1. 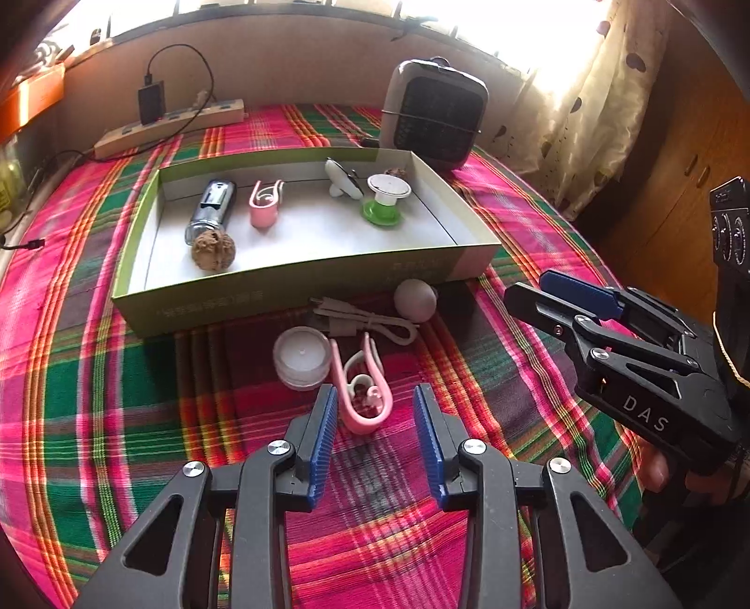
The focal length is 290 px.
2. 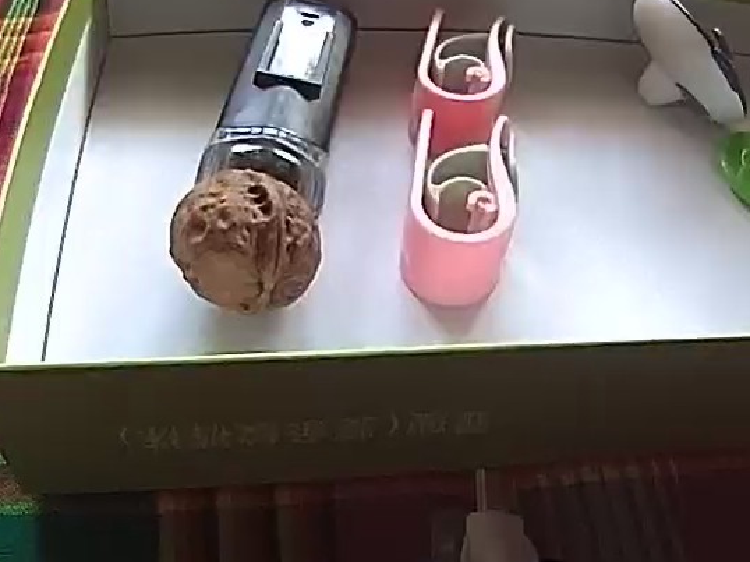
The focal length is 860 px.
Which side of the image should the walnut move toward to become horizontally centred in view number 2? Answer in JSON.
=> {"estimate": "right"}
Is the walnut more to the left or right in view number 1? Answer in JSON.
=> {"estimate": "left"}
